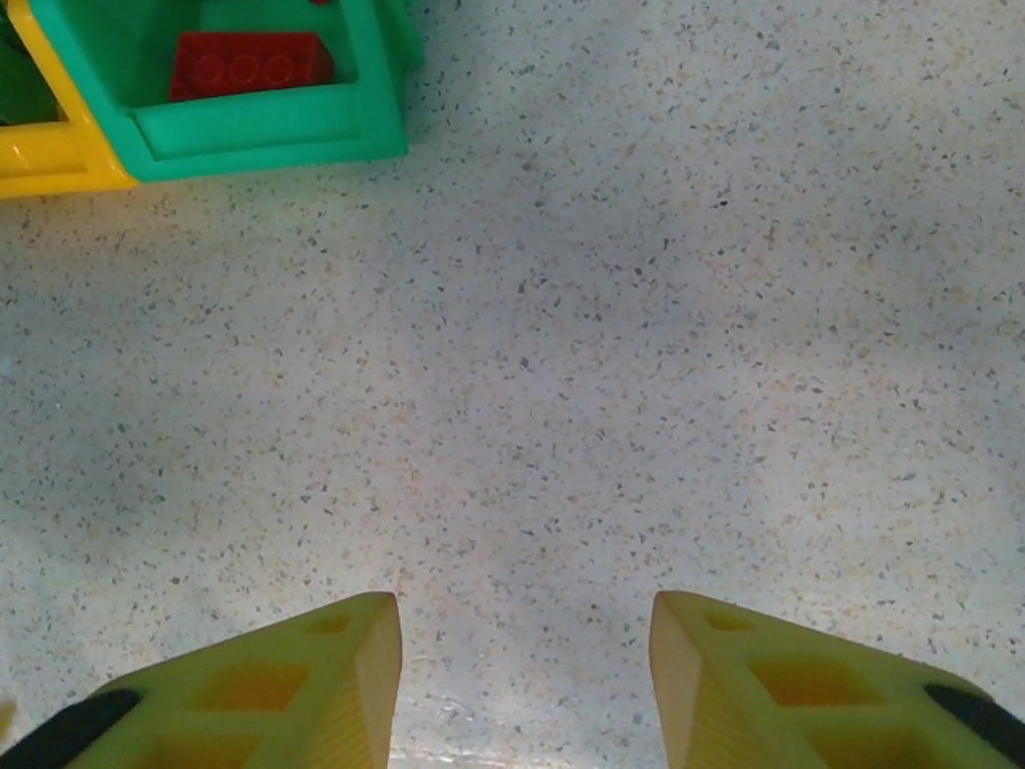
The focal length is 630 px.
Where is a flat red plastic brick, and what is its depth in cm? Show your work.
Position in the image: (253, 64)
Edge pixels: (173, 67), (332, 67)
Size in the image = 332 - 173 = 159 px
Physical size ~ 6.8 cm
Distance from the camera = focal length * physical size / size in the image = 630 * 6.8 / 159 = 26.9 cm
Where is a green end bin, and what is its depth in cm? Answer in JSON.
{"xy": [257, 140], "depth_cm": 24.7}
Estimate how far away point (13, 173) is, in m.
0.266
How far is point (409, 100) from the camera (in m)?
0.278
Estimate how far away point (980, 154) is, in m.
0.237
